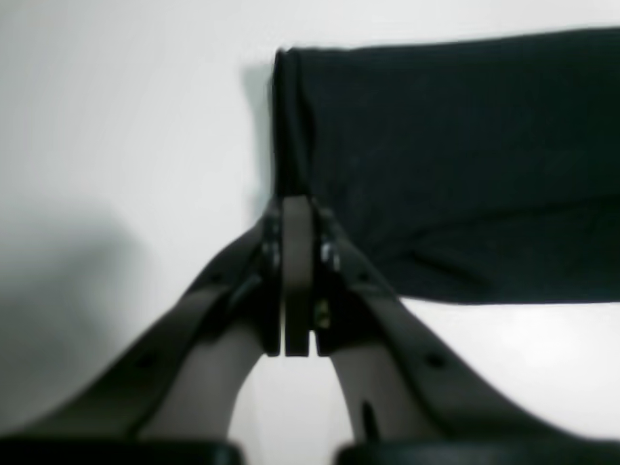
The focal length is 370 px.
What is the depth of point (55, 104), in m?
0.26
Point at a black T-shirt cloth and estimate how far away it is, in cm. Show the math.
Location: (505, 157)
Edges: (494, 39), (501, 302)
Span in pixels = √((501 − 494)² + (302 − 39)²) = 263 px
Real span ≈ 17.4 cm
Distance = focal length × real span ÷ span in pixels = 370 × 17.4 ÷ 263 = 24.5 cm
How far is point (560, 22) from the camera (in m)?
0.24
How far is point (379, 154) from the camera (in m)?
0.23
